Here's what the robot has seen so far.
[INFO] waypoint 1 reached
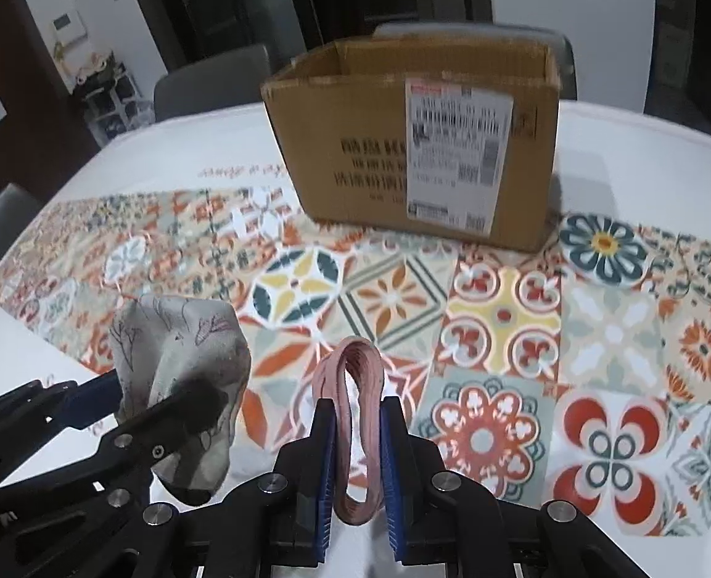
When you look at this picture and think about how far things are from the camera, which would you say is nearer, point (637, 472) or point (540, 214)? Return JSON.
{"value": "point (637, 472)"}

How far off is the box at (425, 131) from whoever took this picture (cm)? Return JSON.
{"value_cm": 25}

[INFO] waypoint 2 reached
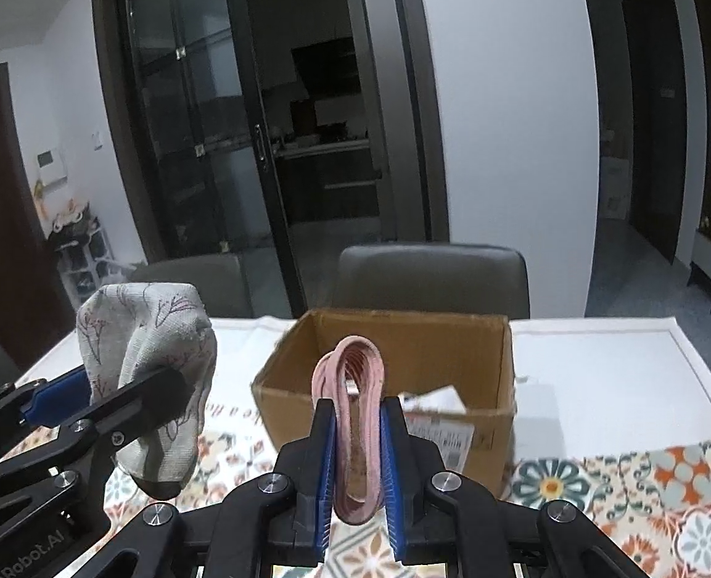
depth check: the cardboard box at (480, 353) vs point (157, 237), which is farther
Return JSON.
{"value": "point (157, 237)"}

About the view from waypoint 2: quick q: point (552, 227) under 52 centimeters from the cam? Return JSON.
{"value": false}

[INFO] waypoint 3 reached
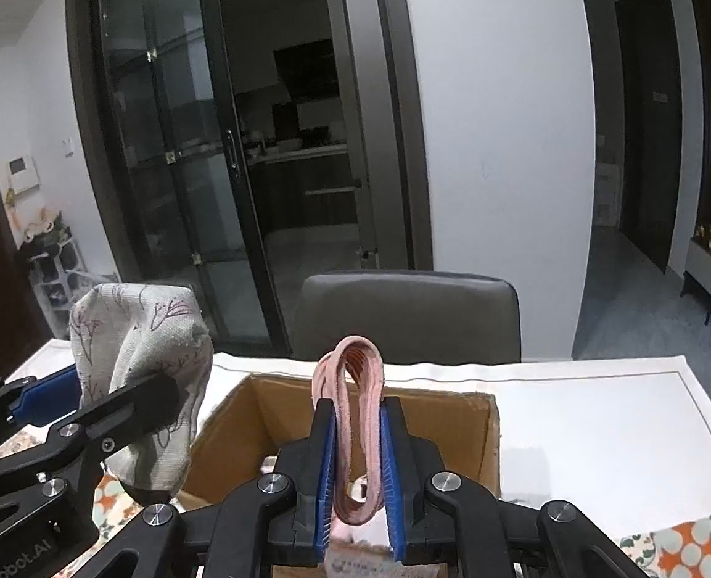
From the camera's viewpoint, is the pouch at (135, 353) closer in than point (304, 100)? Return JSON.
{"value": true}

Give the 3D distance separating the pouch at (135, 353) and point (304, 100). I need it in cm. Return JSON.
{"value_cm": 364}

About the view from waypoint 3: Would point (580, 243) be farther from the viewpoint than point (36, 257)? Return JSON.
{"value": false}

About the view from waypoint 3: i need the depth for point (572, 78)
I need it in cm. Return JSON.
{"value_cm": 92}

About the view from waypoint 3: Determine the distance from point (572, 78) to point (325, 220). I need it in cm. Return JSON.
{"value_cm": 264}

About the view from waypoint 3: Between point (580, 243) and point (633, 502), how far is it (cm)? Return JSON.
{"value_cm": 109}

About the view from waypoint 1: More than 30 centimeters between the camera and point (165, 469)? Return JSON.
{"value": false}

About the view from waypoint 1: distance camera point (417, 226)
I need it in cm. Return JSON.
{"value_cm": 33}

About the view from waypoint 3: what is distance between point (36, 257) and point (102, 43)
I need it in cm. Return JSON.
{"value_cm": 115}

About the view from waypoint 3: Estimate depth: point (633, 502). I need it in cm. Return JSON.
{"value_cm": 28}

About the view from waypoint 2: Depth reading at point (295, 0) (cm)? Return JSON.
{"value_cm": 274}

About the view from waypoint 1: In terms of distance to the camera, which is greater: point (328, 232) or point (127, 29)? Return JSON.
{"value": "point (127, 29)"}

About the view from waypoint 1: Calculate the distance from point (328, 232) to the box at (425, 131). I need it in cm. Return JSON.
{"value_cm": 15}

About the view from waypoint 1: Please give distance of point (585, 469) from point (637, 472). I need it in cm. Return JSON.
{"value_cm": 4}

